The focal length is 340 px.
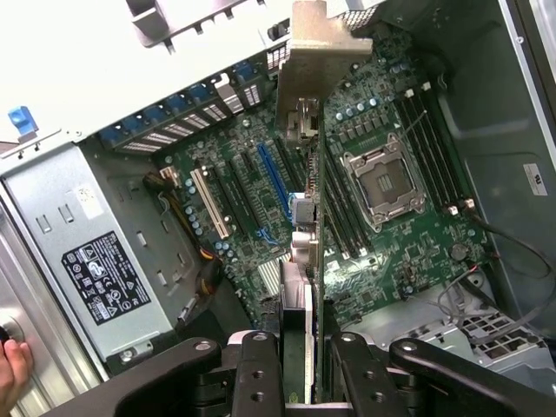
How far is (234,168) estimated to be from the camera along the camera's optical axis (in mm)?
401

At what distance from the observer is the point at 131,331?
27.5 cm

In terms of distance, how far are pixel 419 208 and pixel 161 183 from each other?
292 mm

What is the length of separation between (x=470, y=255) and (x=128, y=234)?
0.384 m

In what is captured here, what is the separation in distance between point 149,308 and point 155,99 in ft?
0.533

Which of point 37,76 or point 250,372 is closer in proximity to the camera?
point 250,372

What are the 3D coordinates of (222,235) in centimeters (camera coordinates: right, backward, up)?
(-6.3, -39.9, -2.7)

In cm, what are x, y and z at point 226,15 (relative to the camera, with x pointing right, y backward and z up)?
(-6.0, -39.8, 23.2)

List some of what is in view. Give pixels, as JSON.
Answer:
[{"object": "gpu", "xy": [304, 174]}]

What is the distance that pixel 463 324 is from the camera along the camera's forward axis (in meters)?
0.422

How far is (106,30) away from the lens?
0.402 m

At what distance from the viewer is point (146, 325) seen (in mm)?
275

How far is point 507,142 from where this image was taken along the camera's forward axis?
1.014ft

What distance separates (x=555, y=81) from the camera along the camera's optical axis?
245mm

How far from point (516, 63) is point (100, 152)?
332 millimetres

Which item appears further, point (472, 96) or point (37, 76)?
point (37, 76)

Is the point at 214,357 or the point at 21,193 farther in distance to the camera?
the point at 21,193

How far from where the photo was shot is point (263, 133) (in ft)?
1.301
